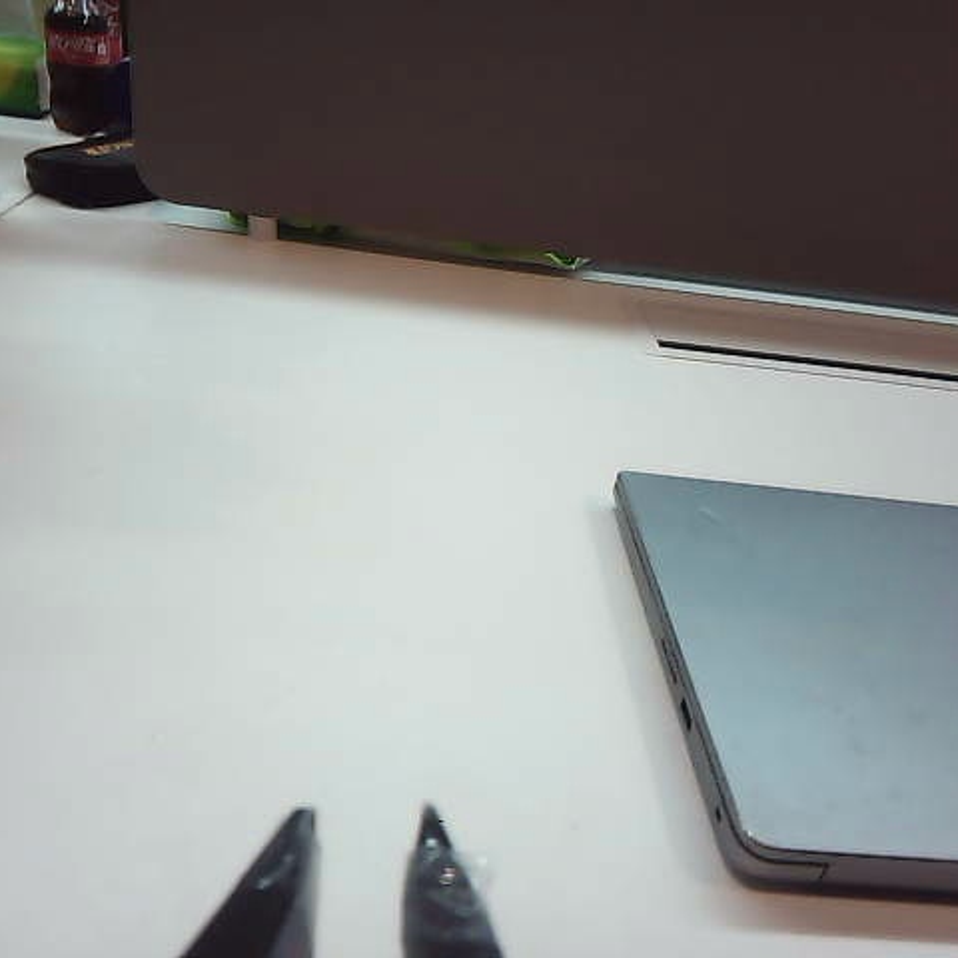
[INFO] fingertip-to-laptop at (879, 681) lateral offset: 17.0 cm right
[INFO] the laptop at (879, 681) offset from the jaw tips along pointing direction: 20.6 cm
